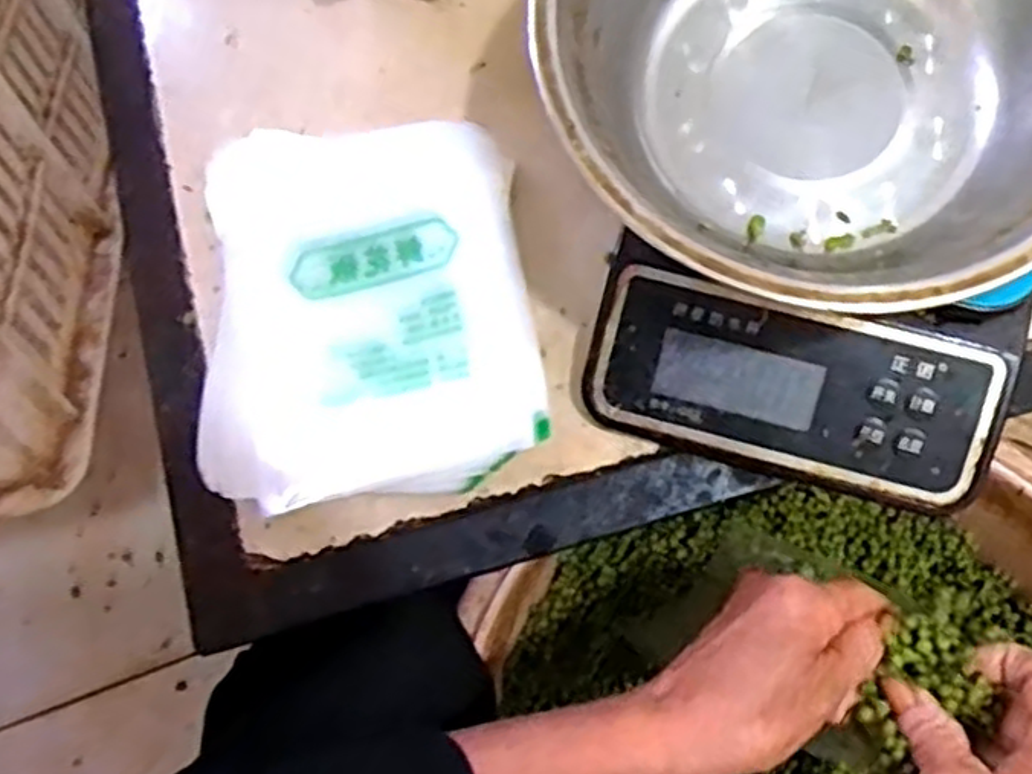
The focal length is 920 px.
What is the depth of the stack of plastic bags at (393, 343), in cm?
36.3
